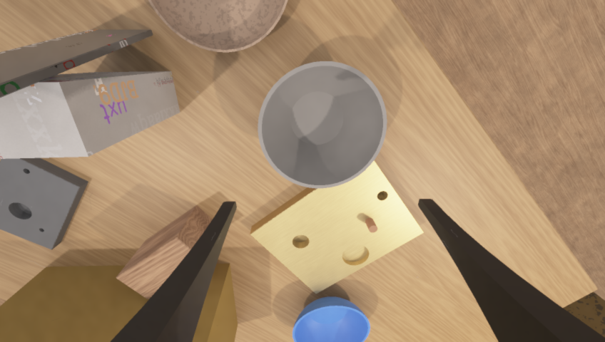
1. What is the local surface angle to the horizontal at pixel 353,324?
50 deg.
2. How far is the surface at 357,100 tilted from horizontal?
58 deg.
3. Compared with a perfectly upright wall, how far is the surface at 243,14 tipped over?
90 deg.
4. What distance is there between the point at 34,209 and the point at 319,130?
30.9 centimetres.
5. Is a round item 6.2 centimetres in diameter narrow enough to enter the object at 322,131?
Yes.
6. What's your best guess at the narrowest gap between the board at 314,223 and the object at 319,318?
1.0 centimetres.
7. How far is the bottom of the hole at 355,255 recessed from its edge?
0.6 centimetres.
